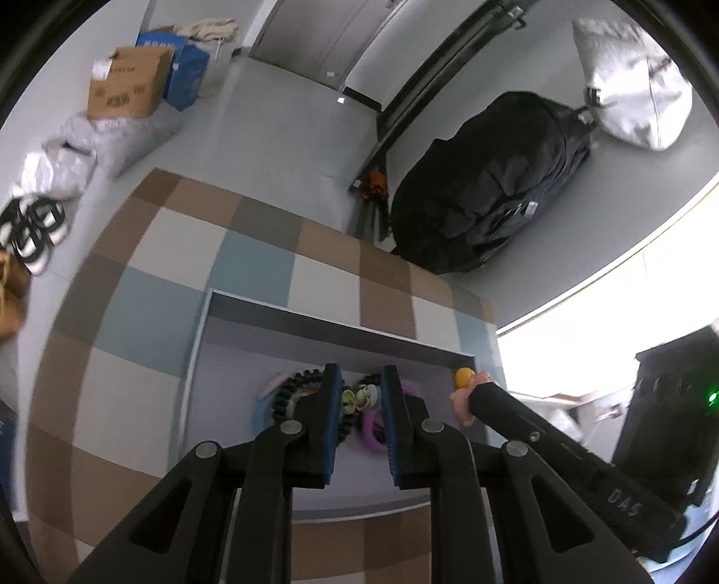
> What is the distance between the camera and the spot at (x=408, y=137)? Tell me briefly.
About 108.6 centimetres from the camera.
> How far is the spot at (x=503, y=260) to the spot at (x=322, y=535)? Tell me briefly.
Straight line: 52.1 centimetres.
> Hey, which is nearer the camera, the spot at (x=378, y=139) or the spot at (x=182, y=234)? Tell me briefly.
That would be the spot at (x=182, y=234).
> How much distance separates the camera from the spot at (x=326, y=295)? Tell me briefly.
That's 22.9 centimetres.
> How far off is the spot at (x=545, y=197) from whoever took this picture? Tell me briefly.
Maybe 36.3 centimetres.
